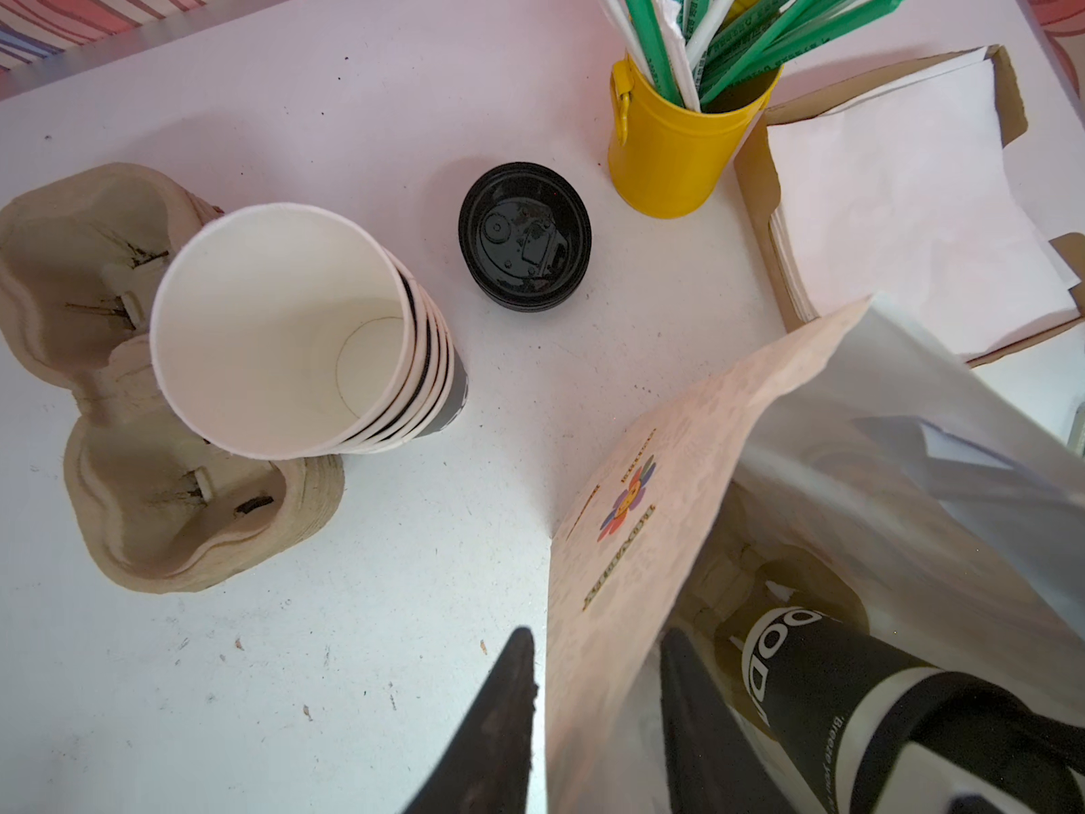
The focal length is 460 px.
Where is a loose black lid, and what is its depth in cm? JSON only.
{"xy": [525, 236], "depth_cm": 32.9}
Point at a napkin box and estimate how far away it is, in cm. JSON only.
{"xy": [908, 211], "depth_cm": 34.7}
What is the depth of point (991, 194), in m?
0.359
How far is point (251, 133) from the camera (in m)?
0.347
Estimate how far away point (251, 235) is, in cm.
17.3
